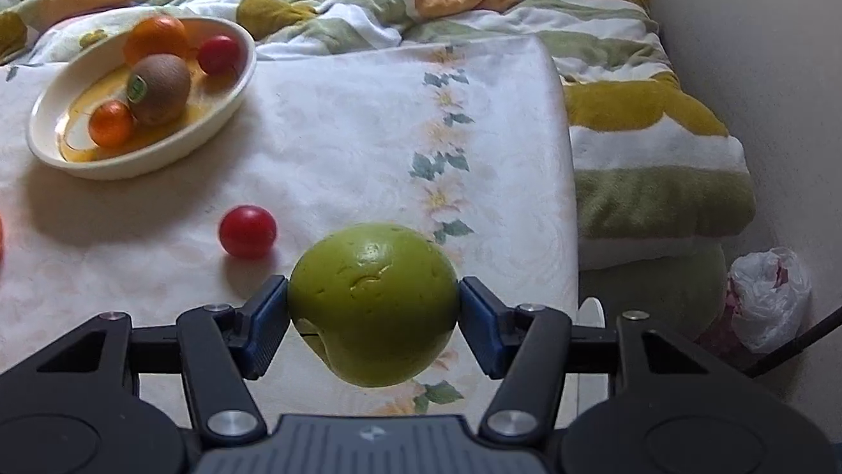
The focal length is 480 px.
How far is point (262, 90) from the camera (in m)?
0.371
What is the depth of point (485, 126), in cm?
33.0
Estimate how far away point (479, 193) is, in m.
0.285
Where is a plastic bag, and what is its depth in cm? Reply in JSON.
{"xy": [770, 282], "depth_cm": 47.9}
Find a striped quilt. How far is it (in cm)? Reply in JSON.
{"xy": [663, 181], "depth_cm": 42.7}
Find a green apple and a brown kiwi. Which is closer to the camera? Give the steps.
Green apple: pixel (372, 294), depth ≈ 11.4 cm
Brown kiwi: pixel (159, 80), depth ≈ 31.6 cm
Compare the depths: 11.4 < 31.6
Closer: green apple
